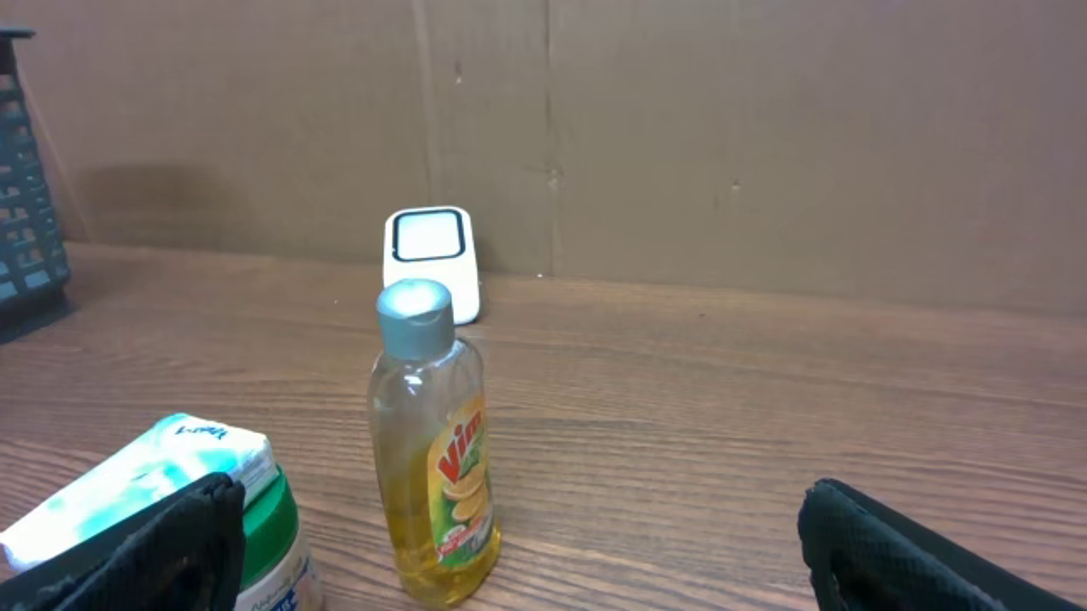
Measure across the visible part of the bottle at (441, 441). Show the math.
True size: about 5.0 cm
Edges: (374, 449), (485, 437)
Apparent size = sqrt((485 - 374)^2 + (449 - 437)^2) = 112 px
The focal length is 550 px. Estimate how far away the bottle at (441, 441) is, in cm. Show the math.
Depth = focal length * true size / apparent size = 550 * 5.0 / 112 = 24.6 cm
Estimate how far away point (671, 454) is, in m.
0.373
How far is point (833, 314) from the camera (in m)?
0.549
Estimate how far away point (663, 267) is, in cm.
61.8
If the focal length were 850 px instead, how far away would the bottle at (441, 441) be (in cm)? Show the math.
Depth = focal length * true size / apparent size = 850 * 5.0 / 112 = 37.9 cm
